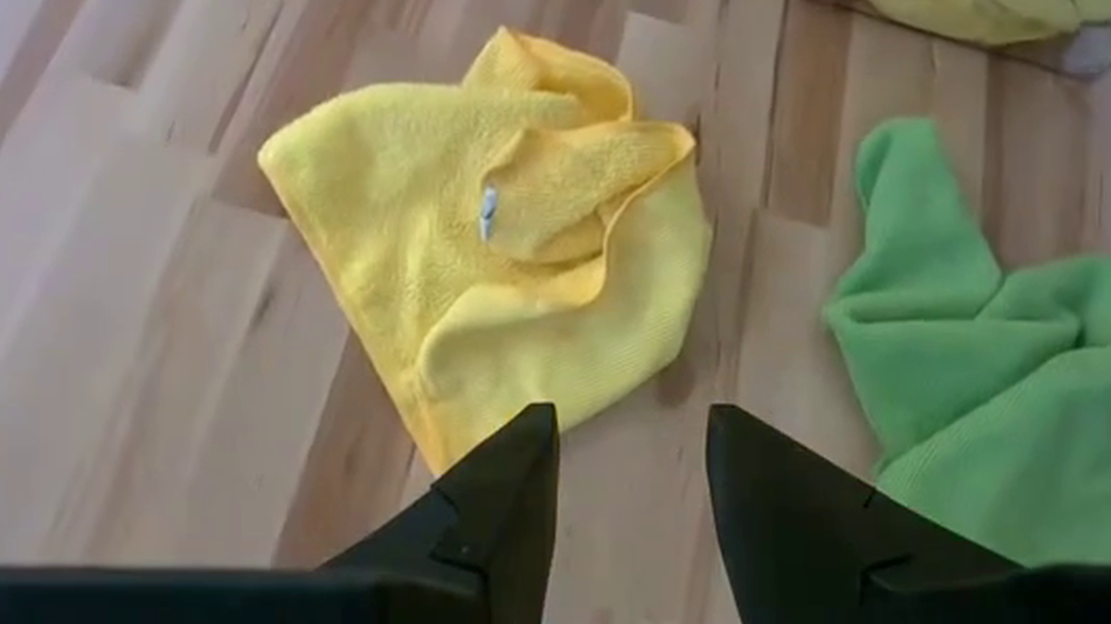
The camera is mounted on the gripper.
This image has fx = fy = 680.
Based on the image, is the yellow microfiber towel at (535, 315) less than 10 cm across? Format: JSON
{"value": false}
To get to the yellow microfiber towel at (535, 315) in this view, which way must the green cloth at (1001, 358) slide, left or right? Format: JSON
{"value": "left"}
